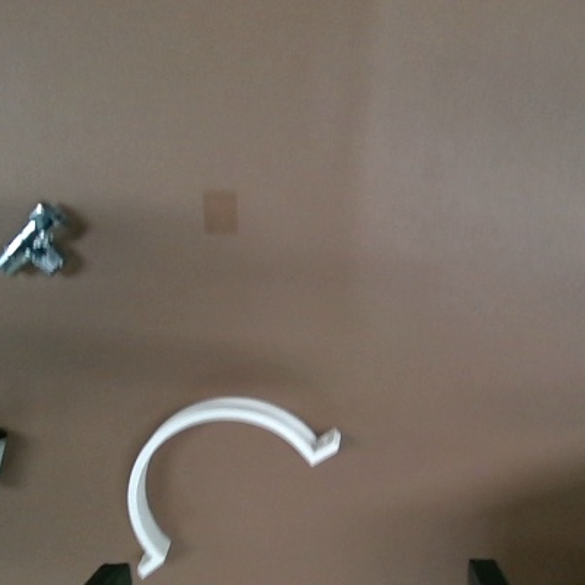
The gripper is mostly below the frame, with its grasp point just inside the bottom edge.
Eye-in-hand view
<question>whats the distance to the white curved clip from the gripper fingers
(in inches)</question>
<answer>11.2</answer>
